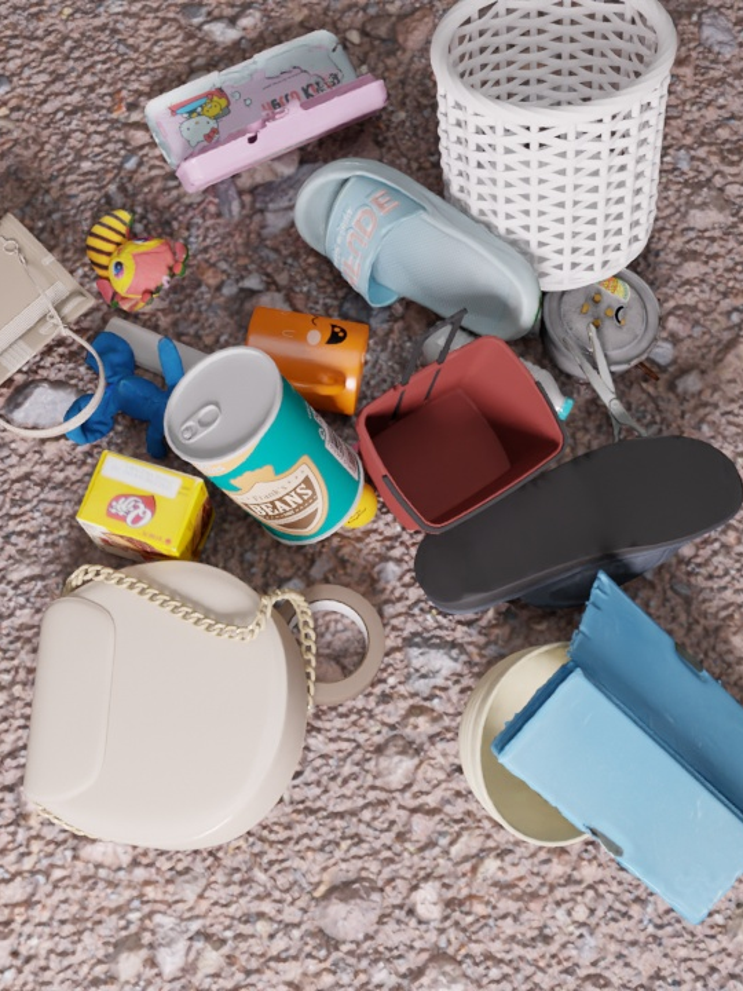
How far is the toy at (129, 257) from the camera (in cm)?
111.1
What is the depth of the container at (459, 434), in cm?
97.9
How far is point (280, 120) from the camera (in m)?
1.099
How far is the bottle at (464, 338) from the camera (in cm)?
108.8
